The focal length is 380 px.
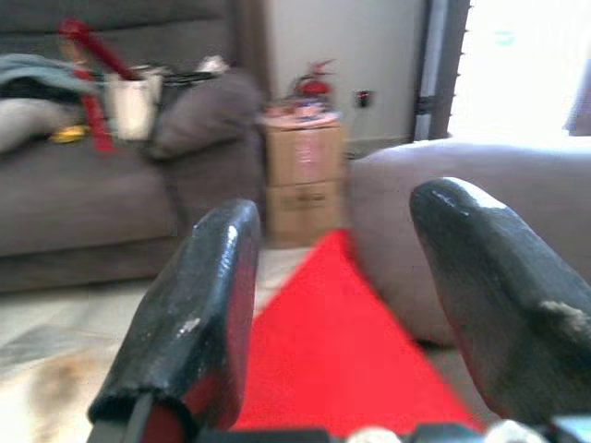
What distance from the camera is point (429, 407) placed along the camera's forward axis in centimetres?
29.2

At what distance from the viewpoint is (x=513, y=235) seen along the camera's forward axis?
6.6cm

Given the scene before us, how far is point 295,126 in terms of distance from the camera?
1.061 meters

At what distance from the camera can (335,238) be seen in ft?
1.594

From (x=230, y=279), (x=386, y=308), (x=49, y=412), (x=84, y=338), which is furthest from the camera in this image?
(x=84, y=338)

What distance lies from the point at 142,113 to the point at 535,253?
3.358 ft

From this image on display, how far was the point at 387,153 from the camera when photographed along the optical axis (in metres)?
0.496

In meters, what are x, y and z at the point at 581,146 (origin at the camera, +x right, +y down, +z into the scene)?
(0.388, -0.102, 0.504)

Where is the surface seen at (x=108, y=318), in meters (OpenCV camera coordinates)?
(-0.506, 0.264, 0.992)

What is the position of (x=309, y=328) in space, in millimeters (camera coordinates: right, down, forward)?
(14, 114, 393)

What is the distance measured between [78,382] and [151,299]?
38.56 inches

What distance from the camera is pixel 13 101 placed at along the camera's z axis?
2.906 feet

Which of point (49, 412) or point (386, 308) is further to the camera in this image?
point (49, 412)

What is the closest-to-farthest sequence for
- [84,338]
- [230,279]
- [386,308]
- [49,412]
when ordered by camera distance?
[230,279] < [386,308] < [49,412] < [84,338]

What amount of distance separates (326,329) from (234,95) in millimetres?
648

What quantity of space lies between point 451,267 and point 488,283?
15 mm

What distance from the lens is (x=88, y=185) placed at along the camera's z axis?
33.71 inches

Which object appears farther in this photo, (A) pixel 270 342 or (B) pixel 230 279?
(A) pixel 270 342

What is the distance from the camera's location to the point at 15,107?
2.837 ft

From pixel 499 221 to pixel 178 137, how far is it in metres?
0.837

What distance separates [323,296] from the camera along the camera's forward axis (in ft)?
1.349

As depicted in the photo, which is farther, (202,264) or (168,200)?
(168,200)

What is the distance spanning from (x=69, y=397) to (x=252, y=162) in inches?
26.23
